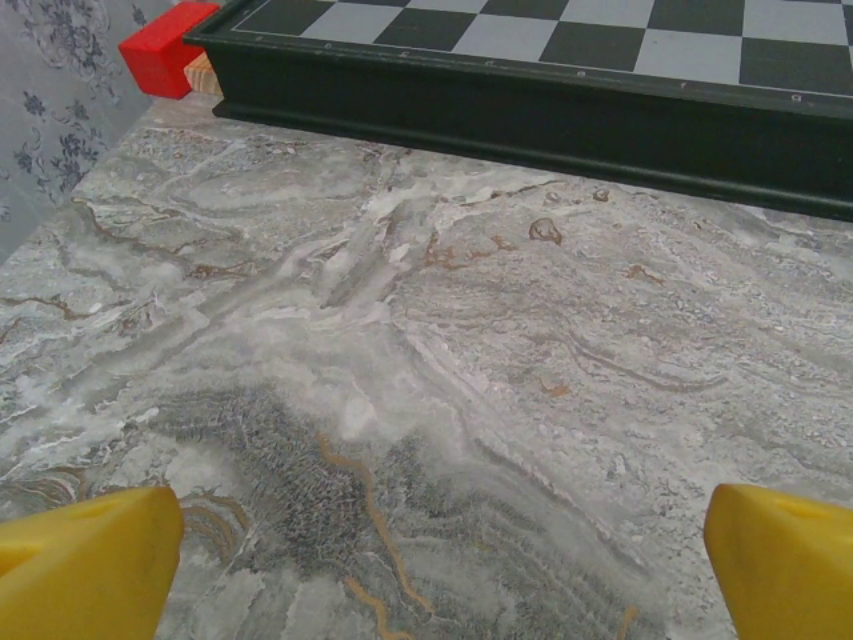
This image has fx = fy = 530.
Check the distance from my fingertips to the red block.
1. 47.4 cm
2. 31.0 cm
2. 31.0 cm
